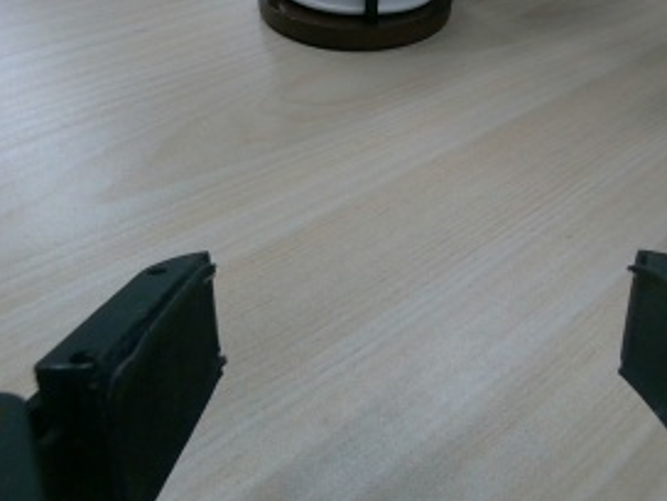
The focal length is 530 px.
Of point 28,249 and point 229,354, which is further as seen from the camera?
point 28,249

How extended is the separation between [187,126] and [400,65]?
10.6 cm

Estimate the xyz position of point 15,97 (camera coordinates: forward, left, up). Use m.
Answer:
(0.239, 0.136, 0.066)

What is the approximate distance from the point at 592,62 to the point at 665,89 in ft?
0.124

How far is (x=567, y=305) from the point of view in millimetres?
159

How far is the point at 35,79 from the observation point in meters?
0.249

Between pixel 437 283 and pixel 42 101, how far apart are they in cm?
18.7

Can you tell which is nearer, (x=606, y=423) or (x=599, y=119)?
(x=606, y=423)

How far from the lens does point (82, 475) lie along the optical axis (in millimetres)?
67

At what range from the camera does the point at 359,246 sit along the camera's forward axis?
17.7cm

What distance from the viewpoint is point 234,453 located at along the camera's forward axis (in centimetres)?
13.2

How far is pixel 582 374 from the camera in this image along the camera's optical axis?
0.471ft

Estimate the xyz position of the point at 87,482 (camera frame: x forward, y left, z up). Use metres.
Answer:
(0.067, 0.029, -0.028)

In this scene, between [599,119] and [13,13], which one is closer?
[599,119]

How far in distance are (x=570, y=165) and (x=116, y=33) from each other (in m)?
0.231

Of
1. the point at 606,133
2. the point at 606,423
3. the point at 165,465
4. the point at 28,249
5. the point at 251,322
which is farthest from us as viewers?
the point at 606,133

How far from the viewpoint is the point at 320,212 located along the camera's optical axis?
0.618ft

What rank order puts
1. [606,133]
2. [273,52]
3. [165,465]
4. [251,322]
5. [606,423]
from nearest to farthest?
[165,465]
[606,423]
[251,322]
[606,133]
[273,52]

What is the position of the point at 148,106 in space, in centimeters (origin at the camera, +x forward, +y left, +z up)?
(23.4, 7.8, 6.1)

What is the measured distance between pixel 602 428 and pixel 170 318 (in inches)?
4.48

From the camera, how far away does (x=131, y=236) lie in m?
0.182

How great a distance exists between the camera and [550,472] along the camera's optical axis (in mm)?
126

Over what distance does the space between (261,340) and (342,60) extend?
0.161 meters
